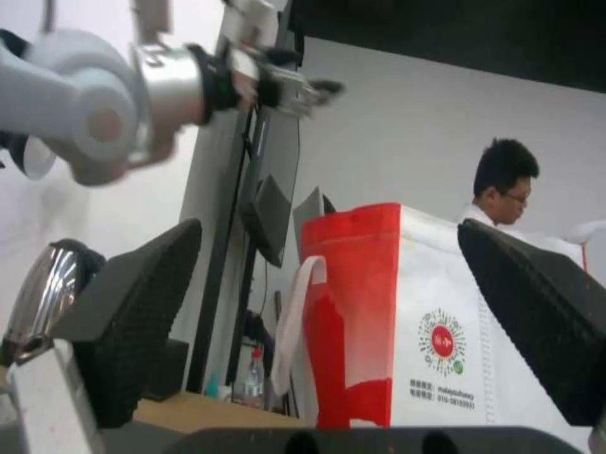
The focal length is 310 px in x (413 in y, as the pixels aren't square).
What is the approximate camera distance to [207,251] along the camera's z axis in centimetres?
119.2

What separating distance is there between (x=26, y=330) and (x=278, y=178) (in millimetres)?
805

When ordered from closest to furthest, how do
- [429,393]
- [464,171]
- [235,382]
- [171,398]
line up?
[429,393], [171,398], [235,382], [464,171]

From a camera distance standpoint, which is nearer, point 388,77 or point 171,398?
point 171,398

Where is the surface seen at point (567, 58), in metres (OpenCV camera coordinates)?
(2.591, -1.275, 3.008)

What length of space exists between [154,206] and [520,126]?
3397 mm

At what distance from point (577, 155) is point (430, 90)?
4.722ft

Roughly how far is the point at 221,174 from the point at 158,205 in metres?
0.328

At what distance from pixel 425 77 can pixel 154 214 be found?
3052 mm

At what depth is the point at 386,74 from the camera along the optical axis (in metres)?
3.224

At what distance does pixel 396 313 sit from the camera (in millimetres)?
303

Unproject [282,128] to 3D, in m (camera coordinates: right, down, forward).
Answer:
(-0.081, -0.289, 1.162)

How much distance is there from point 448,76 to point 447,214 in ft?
3.690

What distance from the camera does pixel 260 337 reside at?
1.824 m

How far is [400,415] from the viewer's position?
11.37 inches

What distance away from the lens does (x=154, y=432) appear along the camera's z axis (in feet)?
1.685

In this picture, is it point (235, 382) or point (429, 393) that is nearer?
point (429, 393)

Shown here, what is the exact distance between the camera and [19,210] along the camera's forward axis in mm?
981

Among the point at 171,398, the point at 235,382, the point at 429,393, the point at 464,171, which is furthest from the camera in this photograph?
the point at 464,171

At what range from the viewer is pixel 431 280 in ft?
1.022

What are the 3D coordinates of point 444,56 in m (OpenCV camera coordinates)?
(1.466, -1.365, 3.193)

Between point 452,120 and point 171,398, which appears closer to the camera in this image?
point 171,398

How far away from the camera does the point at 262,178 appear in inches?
36.86
